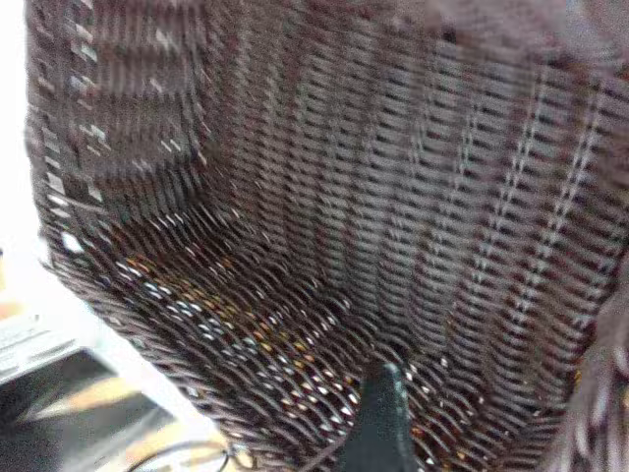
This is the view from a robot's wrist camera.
Operator: Distance, the surface at (385,47) to the surface at (491,70)?
Robot: 5.4 centimeters
Operator: What's the distance to the surface at (385,47) from the camera position?
Robot: 28.0 centimeters
Operator: Tell me if the surface at (491,70) is nearer to the camera than 20 centimeters.
Robot: nope
Operator: Would the surface at (505,102) be more than 50 centimeters from the camera in this shot?
Robot: nope
